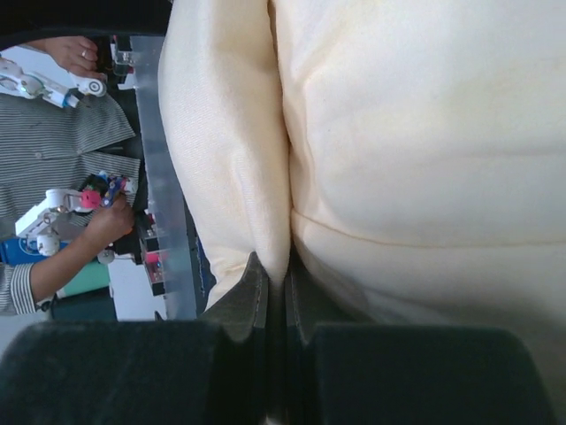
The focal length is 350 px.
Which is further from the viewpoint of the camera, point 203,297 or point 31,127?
point 31,127

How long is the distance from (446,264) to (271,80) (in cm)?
8.9

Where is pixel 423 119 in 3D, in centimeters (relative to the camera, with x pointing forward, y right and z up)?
(7.8, 3.2, 2.2)

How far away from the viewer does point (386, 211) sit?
9.0 cm

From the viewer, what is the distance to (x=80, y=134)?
87.7cm

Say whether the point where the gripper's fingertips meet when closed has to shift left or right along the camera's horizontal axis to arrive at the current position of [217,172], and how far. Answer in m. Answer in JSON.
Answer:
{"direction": "left", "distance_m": 0.022}

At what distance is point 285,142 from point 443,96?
0.211ft

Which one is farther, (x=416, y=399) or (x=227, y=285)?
(x=227, y=285)

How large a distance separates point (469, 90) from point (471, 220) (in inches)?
1.05

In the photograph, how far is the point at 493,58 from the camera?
2.59 inches

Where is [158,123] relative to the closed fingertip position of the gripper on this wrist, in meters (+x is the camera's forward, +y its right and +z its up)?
(0.345, -0.177, 0.152)

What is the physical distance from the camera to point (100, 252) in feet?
2.948

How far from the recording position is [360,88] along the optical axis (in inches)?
3.68

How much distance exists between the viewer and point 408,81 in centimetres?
8.1

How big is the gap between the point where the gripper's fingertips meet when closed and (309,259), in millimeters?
35

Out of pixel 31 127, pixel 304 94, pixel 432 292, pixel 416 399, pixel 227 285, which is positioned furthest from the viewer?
pixel 31 127

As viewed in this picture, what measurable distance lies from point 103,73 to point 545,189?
1.046 metres

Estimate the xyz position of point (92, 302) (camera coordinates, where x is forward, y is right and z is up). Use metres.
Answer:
(2.156, -1.194, -0.537)

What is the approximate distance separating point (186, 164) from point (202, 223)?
0.026 m

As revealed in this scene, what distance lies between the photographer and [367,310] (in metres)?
0.102

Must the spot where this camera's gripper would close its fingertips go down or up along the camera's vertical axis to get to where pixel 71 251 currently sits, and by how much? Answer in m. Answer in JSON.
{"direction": "down", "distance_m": 0.068}

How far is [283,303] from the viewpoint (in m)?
0.109

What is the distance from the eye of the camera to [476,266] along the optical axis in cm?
7.4

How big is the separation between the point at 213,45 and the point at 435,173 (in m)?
0.084

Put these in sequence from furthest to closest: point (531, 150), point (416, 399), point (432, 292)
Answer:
1. point (432, 292)
2. point (531, 150)
3. point (416, 399)

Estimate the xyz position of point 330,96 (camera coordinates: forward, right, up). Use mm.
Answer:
(102, 14, 35)
